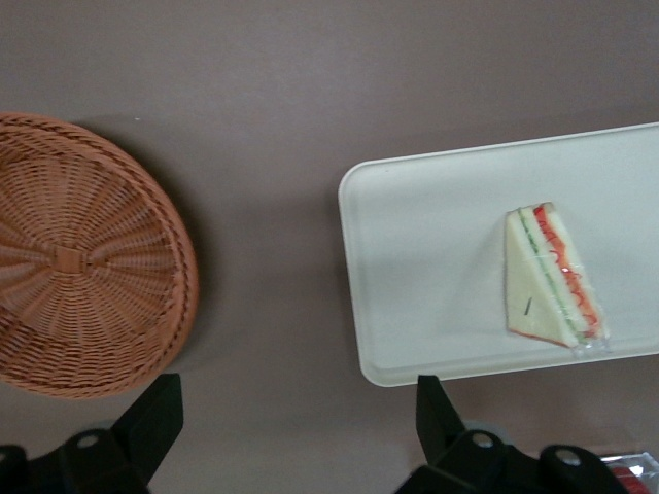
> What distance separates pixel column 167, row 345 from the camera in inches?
16.0in
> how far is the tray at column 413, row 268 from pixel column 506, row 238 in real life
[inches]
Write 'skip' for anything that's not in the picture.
4.1in
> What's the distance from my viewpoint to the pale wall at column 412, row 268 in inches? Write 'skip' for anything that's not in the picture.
skip
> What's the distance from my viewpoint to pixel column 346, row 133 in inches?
15.8in
